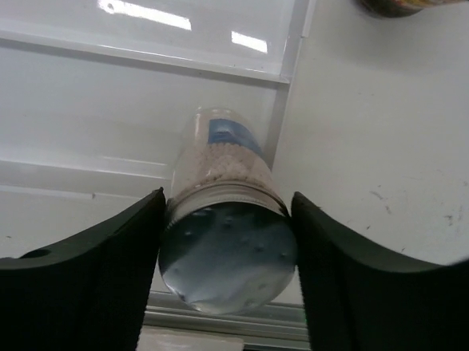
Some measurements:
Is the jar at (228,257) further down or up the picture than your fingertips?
Down.

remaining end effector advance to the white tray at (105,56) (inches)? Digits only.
4.9

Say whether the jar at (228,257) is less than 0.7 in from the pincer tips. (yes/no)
No.

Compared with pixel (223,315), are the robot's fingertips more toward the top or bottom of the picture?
Top.

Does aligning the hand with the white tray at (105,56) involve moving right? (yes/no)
No.

